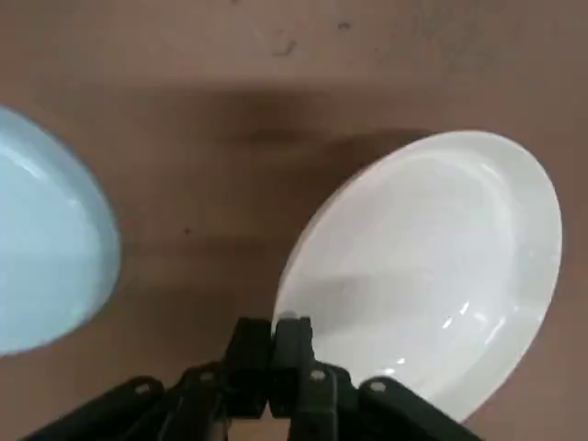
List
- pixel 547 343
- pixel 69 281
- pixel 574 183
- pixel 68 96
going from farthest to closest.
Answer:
pixel 547 343 → pixel 574 183 → pixel 69 281 → pixel 68 96

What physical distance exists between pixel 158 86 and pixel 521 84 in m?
0.222

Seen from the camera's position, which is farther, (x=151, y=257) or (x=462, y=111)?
(x=151, y=257)

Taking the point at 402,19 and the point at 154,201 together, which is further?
the point at 154,201

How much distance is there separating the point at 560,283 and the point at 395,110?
21.0 cm

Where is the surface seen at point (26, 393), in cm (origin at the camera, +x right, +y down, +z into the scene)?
(-21.7, 13.6, 28.3)

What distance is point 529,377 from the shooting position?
0.337 m

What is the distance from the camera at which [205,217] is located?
237 millimetres

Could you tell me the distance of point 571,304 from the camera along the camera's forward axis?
30.4 centimetres

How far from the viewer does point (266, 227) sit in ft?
0.801

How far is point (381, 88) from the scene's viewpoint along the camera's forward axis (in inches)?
8.44

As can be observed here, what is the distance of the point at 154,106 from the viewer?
0.206 meters

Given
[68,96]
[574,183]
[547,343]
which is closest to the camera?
[68,96]

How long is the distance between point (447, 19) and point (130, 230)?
0.234 meters

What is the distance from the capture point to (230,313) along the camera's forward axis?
0.888 feet

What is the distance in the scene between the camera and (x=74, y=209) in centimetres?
20.8

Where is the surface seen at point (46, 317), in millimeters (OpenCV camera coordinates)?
(-166, 62, 234)

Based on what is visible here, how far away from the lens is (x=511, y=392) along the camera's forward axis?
1.128 ft

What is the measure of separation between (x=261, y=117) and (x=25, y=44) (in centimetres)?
12.9

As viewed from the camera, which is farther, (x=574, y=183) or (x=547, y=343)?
(x=547, y=343)

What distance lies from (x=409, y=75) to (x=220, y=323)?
0.714ft

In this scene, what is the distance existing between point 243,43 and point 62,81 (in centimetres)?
10.3

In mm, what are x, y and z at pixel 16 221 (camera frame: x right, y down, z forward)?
(-158, -1, 199)
